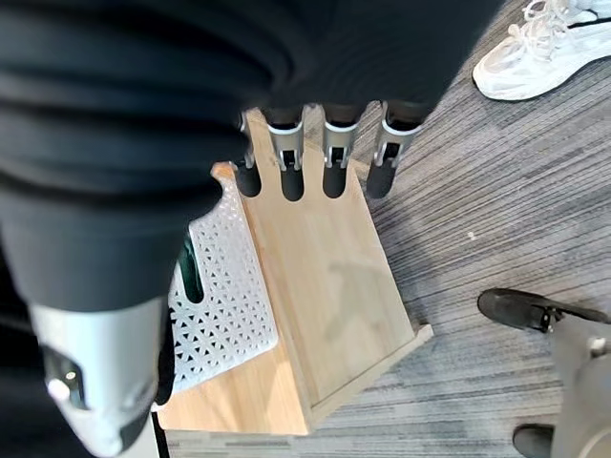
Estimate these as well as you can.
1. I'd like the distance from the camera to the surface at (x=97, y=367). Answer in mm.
68 millimeters.
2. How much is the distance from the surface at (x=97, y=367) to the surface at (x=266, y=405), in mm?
337 millimeters.
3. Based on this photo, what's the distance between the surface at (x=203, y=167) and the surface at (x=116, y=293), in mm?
31 millimeters.
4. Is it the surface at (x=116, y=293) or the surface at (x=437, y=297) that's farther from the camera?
The surface at (x=437, y=297).
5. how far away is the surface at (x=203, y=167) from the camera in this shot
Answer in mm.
61 millimeters.
